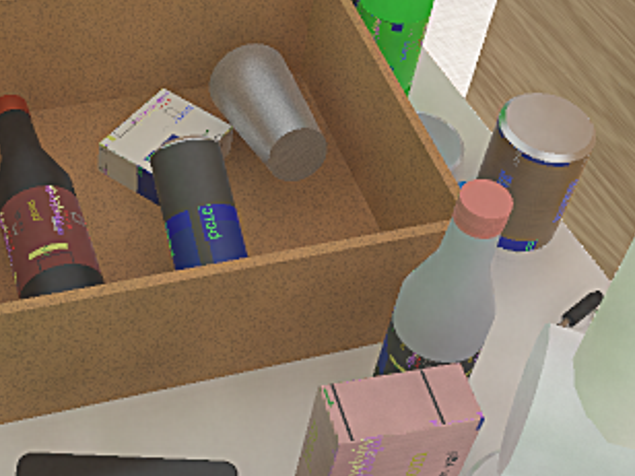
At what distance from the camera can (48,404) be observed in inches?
31.62

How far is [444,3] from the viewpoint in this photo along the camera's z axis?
2345 mm

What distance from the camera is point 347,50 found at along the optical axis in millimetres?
966

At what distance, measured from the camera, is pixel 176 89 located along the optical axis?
1.04 metres

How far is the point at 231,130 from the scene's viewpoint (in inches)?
38.41

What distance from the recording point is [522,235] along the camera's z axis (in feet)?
3.13

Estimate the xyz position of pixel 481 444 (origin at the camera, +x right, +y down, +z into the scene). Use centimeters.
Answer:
(11.4, 14.4, 84.9)

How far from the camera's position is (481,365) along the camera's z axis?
89.5 cm

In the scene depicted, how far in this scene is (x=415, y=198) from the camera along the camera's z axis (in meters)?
0.89

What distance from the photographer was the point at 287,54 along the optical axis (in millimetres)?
1053

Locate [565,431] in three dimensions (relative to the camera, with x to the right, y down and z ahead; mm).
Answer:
(132, 103, 648)

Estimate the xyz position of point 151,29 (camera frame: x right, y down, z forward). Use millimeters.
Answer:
(-134, -169, 977)
